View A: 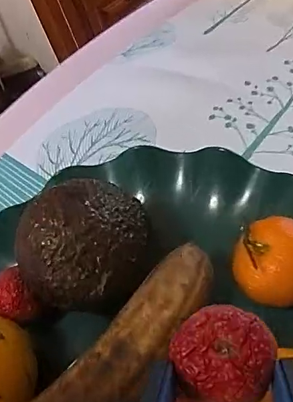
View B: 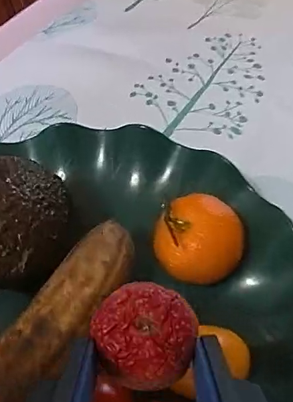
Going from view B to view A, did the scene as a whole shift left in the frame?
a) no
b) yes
a) no
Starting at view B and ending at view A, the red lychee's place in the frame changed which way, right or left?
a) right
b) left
a) right
